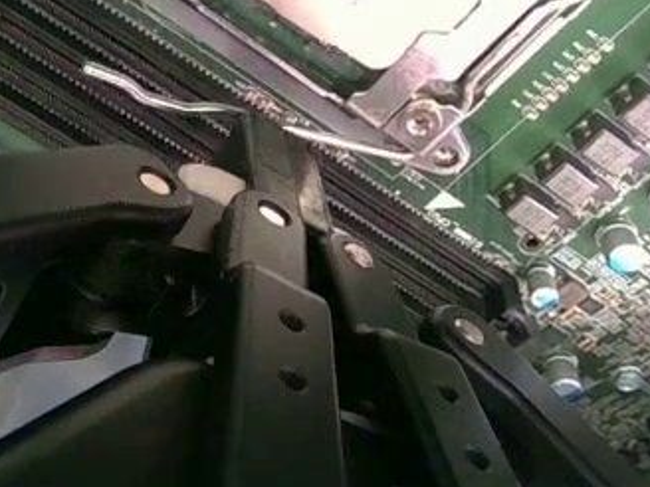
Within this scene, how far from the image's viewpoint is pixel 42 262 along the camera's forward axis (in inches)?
3.80

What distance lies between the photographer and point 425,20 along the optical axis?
152 millimetres

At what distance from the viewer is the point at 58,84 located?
0.168 m

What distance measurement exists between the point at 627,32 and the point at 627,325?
0.081m

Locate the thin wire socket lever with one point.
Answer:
(143, 94)

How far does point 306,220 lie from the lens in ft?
0.449

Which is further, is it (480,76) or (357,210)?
(357,210)

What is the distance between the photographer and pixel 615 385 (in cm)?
22.1

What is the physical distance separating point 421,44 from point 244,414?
0.327 feet

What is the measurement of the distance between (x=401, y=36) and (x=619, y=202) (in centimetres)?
6.8

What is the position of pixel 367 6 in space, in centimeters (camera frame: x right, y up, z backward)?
(0.8, 4.5, -15.0)

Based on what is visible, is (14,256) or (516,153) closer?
(14,256)

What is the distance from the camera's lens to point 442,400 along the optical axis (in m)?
0.099

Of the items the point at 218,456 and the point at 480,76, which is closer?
the point at 218,456

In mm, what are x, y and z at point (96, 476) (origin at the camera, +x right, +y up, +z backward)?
(-21, -21, -70)

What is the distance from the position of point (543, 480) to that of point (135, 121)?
0.371 feet

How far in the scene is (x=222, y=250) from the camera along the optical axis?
0.112m

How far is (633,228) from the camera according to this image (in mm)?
190
